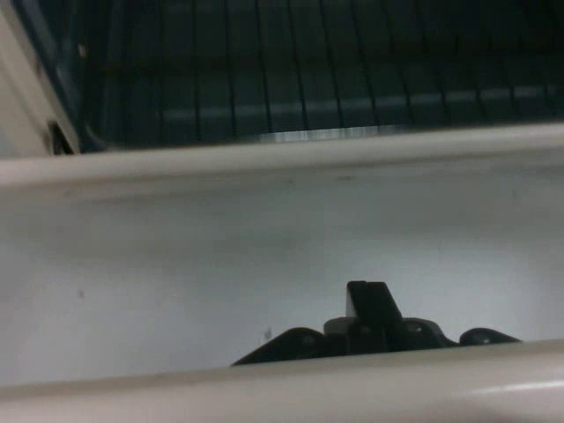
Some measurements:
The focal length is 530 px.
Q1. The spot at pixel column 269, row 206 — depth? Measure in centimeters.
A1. about 39.2 centimeters

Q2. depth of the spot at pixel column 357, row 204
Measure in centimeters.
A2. about 39.3 centimeters

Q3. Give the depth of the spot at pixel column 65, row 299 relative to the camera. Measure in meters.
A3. about 0.360 meters

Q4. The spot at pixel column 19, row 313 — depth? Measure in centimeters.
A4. about 35.6 centimeters

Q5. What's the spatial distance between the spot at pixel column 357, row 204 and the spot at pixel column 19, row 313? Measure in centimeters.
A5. about 24.3 centimeters

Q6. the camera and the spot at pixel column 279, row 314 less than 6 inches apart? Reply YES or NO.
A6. NO

